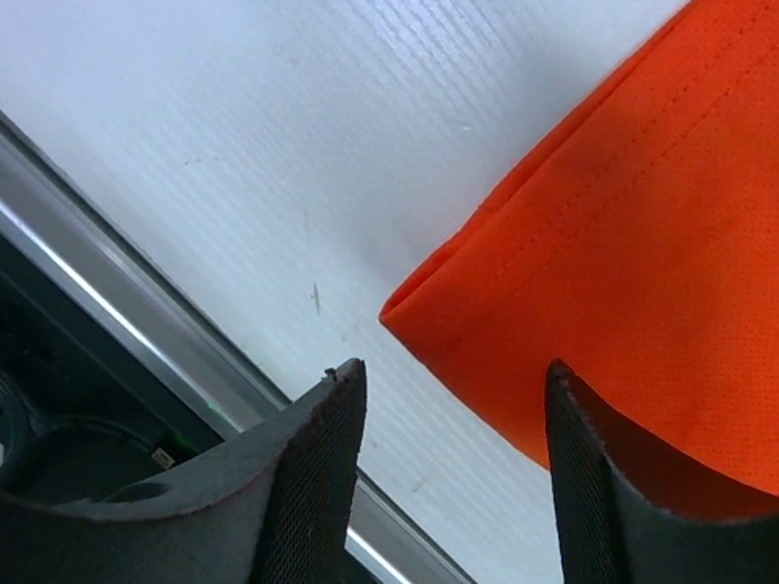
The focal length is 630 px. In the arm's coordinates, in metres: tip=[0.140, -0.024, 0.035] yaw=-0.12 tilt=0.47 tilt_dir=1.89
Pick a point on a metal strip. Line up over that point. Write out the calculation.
Metal strip: at (11, 186)
Where the gripper would land: (469, 360)
Offset right in the picture ≈ -0.143 m
Offset up in the picture ≈ 0.038 m
Picture right, in the arm's axes = (cos(yaw), sin(yaw)) = (cos(-0.12), sin(-0.12)) = (0.993, -0.120)
Picture up, in the arm's axes = (-sin(yaw), cos(yaw)) = (0.120, 0.993)
Move = offset right * picture right + offset up * picture up = -0.143 * (0.993, -0.120) + 0.038 * (0.120, 0.993) = (-0.137, 0.055) m
Goal = tip + move = (0.140, -0.024) + (-0.137, 0.055) = (0.003, 0.031) m
Length of the move = sqrt((-0.137)^2 + 0.055^2) = 0.148 m
Lined up already (within 0.02 m)? 0.148 >= 0.02, so no
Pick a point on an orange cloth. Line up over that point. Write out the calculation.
Orange cloth: at (739, 239)
Where the gripper would land: (469, 360)
Offset right in the picture ≈ 0.064 m
Offset up in the picture ≈ 0.039 m
Picture right, in the arm's axes = (cos(yaw), sin(yaw)) = (cos(-0.12), sin(-0.12)) = (0.993, -0.120)
Picture up, in the arm's axes = (-sin(yaw), cos(yaw)) = (0.120, 0.993)
Move = offset right * picture right + offset up * picture up = 0.064 * (0.993, -0.120) + 0.039 * (0.120, 0.993) = (0.068, 0.031) m
Goal = tip + move = (0.140, -0.024) + (0.068, 0.031) = (0.208, 0.007) m
Length of the move = sqrt(0.068^2 + 0.031^2) = 0.075 m
Lined up already (within 0.02 m)? 0.075 >= 0.02, so no
